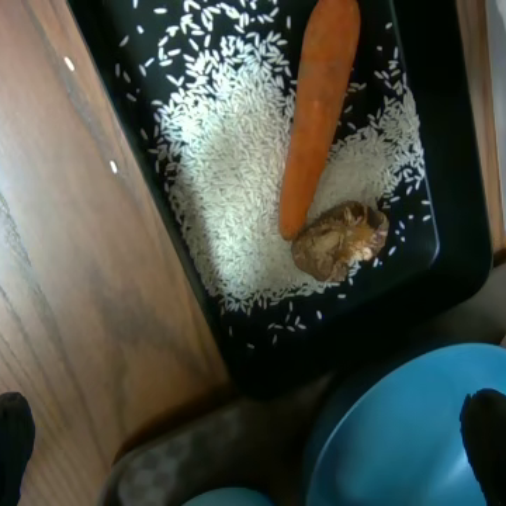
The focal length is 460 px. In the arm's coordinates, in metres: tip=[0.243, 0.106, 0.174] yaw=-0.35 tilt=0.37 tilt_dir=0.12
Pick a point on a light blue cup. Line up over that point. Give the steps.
Light blue cup: at (384, 454)
Where the gripper would land: (143, 224)
Error right in the image: about 0.183 m
Error up in the image: about -0.205 m
Image right, in the arm's axes = (cos(yaw), sin(yaw)) = (cos(-0.35), sin(-0.35)) = (0.939, -0.343)
Image up, in the arm's axes = (-sin(yaw), cos(yaw)) = (0.343, 0.939)
Move = error right * image right + error up * image up = 0.183 * (0.939, -0.343) + (-0.205) * (0.343, 0.939) = (0.102, -0.255) m
New position = tip + move = (0.243, 0.106) + (0.102, -0.255) = (0.345, -0.149) m
Distance to move = sqrt(0.102^2 + (-0.255)^2) = 0.275 m
Already lined up (within 0.02 m)? 0.275 >= 0.02, so no
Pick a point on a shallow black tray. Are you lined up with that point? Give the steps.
Shallow black tray: at (432, 276)
Where the gripper would land: (143, 224)
Error right in the image: about 0.201 m
Error up in the image: about -0.048 m
Image right, in the arm's axes = (cos(yaw), sin(yaw)) = (cos(-0.35), sin(-0.35)) = (0.939, -0.343)
Image up, in the arm's axes = (-sin(yaw), cos(yaw)) = (0.343, 0.939)
Move = error right * image right + error up * image up = 0.201 * (0.939, -0.343) + (-0.048) * (0.343, 0.939) = (0.172, -0.114) m
New position = tip + move = (0.243, 0.106) + (0.172, -0.114) = (0.415, -0.008) m
Distance to move = sqrt(0.172^2 + (-0.114)^2) = 0.206 m
Lined up (within 0.02 m)? 0.206 >= 0.02, so no
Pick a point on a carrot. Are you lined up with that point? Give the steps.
Carrot: at (335, 21)
Where the gripper would land: (143, 224)
Error right in the image: about 0.100 m
Error up in the image: about 0.108 m
Image right, in the arm's axes = (cos(yaw), sin(yaw)) = (cos(-0.35), sin(-0.35)) = (0.939, -0.343)
Image up, in the arm's axes = (-sin(yaw), cos(yaw)) = (0.343, 0.939)
Move = error right * image right + error up * image up = 0.100 * (0.939, -0.343) + 0.108 * (0.343, 0.939) = (0.131, 0.067) m
New position = tip + move = (0.243, 0.106) + (0.131, 0.067) = (0.374, 0.173) m
Distance to move = sqrt(0.131^2 + 0.067^2) = 0.147 m
Lined up (within 0.02 m)? 0.147 >= 0.02, so no
